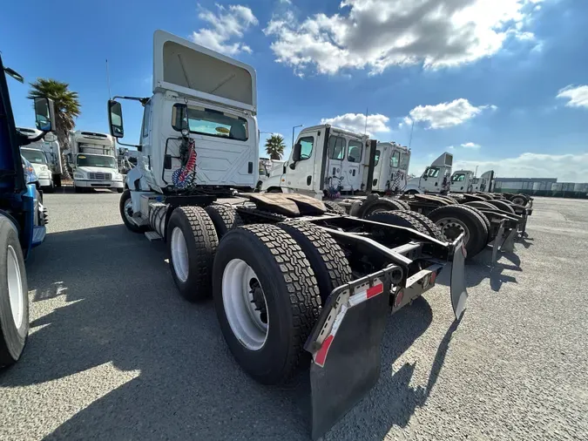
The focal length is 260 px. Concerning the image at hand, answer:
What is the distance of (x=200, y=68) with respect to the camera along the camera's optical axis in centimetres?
508

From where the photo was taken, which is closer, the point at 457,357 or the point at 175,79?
the point at 457,357

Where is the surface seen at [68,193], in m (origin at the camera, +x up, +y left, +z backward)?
(1.68, 13.81, -16.20)

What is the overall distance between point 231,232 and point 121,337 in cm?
147

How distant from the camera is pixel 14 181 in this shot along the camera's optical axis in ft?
10.2

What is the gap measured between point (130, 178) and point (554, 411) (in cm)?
747

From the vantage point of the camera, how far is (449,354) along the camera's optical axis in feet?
7.80

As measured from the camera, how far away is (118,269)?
4102 mm

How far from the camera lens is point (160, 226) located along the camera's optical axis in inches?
176

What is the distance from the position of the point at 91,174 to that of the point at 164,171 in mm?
14445

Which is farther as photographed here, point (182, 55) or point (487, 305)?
point (182, 55)

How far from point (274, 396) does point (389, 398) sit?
80cm

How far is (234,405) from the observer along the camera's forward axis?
1.75 metres

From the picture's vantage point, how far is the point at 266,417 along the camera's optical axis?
65.9 inches

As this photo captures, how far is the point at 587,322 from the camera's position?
3.01 meters

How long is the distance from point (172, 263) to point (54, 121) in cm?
224

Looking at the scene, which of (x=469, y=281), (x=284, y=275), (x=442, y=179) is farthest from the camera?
(x=442, y=179)

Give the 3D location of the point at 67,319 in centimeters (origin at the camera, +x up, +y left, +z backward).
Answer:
(-100, 230, -269)

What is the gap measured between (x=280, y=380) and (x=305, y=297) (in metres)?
0.58

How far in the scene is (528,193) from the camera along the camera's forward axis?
1954 inches

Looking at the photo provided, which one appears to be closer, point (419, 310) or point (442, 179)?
point (419, 310)

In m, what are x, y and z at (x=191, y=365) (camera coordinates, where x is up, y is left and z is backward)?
(-1.16, 0.82, -2.11)

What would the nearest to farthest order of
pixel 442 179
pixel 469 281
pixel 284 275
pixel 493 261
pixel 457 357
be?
pixel 284 275 → pixel 457 357 → pixel 469 281 → pixel 493 261 → pixel 442 179
